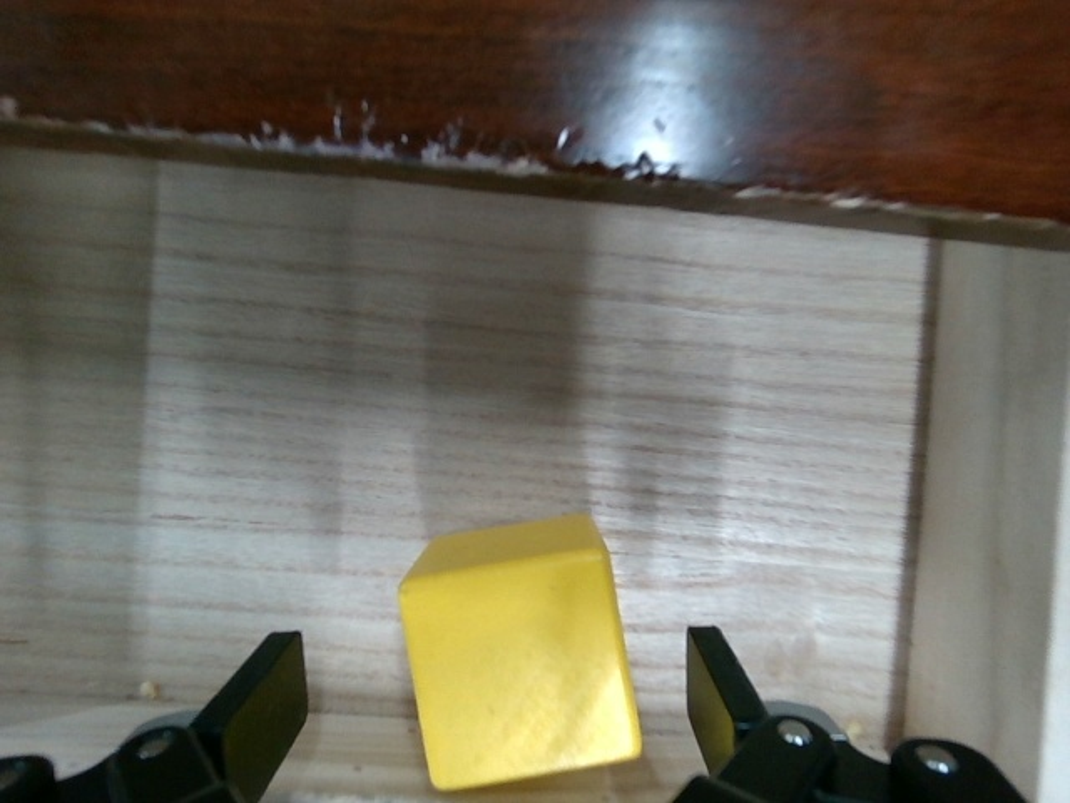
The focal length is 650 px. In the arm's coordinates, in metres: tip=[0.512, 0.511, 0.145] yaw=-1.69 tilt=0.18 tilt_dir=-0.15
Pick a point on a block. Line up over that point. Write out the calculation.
Block: at (524, 649)
Where the gripper would land: (496, 639)
Offset right in the picture ≈ 0.008 m
Offset up in the picture ≈ 0.003 m
Picture right, in the arm's axes = (cos(yaw), sin(yaw)) = (cos(-1.69), sin(-1.69)) = (-0.119, -0.993)
Picture up, in the arm's axes = (-sin(yaw), cos(yaw)) = (0.993, -0.119)
Move = offset right · picture right + offset up · picture up = 0.008 · (-0.119, -0.993) + 0.003 · (0.993, -0.119) = (0.002, -0.008) m
Goal = tip + move = (0.512, 0.511) + (0.002, -0.008) = (0.514, 0.503) m
Length of the move = √(0.002² + (-0.008)²) = 0.008 m
Lined up before moving (within 0.02 m)? 0.008 < 0.02, so yes
